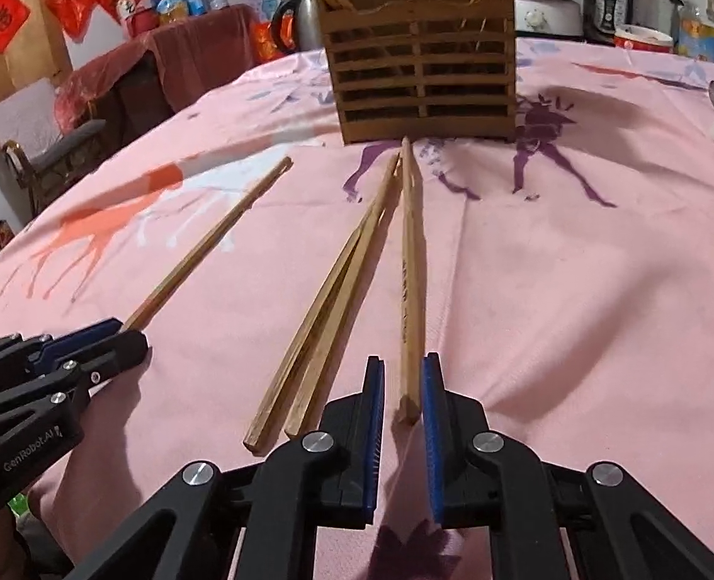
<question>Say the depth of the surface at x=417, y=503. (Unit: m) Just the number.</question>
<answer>0.103</answer>
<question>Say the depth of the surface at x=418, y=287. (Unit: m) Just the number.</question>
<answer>0.171</answer>
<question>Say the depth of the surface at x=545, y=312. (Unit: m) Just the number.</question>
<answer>0.144</answer>
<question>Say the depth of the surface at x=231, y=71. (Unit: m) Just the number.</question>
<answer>1.788</answer>
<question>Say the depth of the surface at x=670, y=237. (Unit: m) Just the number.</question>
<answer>0.155</answer>
